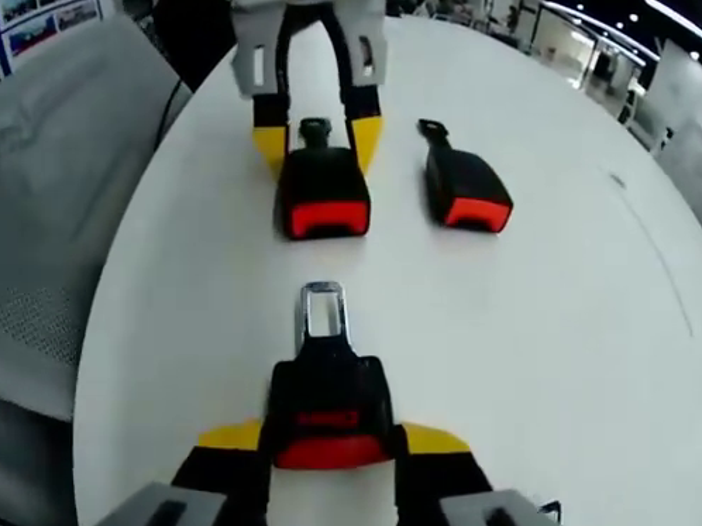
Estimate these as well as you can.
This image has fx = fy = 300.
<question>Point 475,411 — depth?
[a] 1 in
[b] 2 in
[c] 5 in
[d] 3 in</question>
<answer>[c]</answer>
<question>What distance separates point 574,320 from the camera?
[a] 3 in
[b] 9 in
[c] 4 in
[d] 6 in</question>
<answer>[d]</answer>
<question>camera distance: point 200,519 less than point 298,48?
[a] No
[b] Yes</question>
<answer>[b]</answer>
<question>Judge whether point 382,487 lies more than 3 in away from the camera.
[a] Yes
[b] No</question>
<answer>[a]</answer>
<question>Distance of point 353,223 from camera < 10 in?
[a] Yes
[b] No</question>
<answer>[a]</answer>
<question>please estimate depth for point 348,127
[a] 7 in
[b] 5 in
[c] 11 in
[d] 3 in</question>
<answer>[a]</answer>
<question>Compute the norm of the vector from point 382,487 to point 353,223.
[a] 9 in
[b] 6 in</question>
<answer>[b]</answer>
